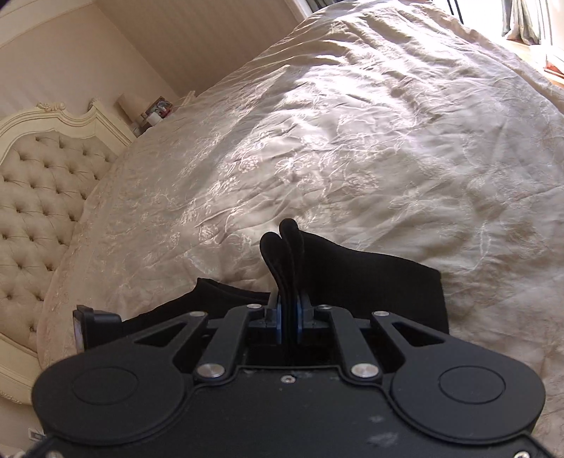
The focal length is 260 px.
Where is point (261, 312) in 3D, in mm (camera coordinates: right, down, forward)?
(-11, 31, 99)

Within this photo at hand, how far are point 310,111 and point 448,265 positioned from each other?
505 mm

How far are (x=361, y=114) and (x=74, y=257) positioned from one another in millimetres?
1152

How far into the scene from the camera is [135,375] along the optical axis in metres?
0.05

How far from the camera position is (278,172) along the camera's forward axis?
0.53m

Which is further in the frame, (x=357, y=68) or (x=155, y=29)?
(x=155, y=29)

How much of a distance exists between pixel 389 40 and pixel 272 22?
138.9 centimetres

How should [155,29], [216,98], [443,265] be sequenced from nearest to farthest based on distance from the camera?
[443,265] → [216,98] → [155,29]

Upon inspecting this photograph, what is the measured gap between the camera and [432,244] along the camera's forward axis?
29.3 cm

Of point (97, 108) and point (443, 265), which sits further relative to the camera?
point (97, 108)

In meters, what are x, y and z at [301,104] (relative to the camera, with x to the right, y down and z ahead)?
(0.029, -0.348, 0.664)

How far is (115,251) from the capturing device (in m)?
0.79

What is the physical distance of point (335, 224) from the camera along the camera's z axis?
0.40 metres

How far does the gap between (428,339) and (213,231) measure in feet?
1.67

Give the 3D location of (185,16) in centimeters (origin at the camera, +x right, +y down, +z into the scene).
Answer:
(-87.4, -179.7, 151.8)

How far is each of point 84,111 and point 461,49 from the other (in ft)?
6.92

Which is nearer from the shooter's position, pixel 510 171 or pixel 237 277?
pixel 510 171

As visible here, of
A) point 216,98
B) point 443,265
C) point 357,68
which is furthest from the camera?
point 216,98

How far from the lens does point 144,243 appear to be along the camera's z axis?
2.239 feet

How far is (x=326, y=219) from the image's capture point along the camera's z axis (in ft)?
1.35

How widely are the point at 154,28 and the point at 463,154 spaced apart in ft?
8.60

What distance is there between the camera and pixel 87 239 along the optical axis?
0.87 metres

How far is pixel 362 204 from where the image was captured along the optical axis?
387 millimetres
